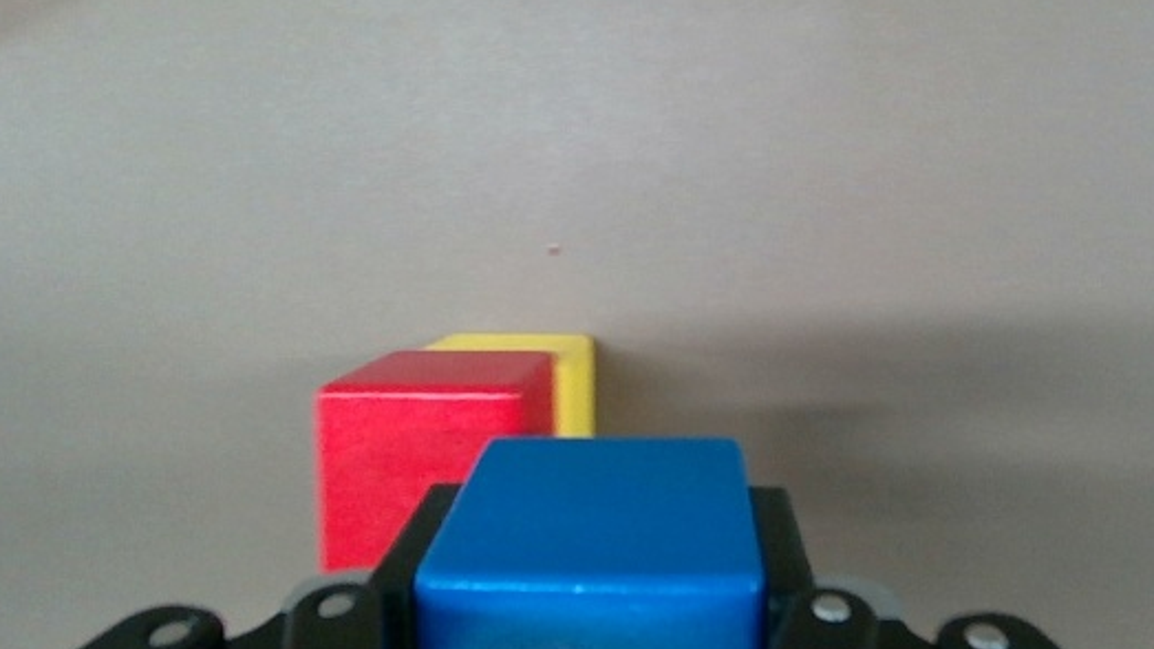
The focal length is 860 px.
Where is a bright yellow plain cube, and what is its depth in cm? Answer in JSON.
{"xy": [572, 352], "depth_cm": 27.8}
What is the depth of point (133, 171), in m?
0.31
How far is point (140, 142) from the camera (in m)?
0.31
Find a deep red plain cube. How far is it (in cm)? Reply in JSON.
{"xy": [407, 424], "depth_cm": 20.2}
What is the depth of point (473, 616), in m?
0.12
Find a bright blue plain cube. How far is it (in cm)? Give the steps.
Location: (592, 594)
Edges: (415, 594), (764, 594)
Size in pixels = 764 - 415 = 349 px
Physical size ≈ 4.8 cm
Distance from the camera = focal length * physical size / size in pixels = 860 * 4.8 / 349 = 11.8 cm
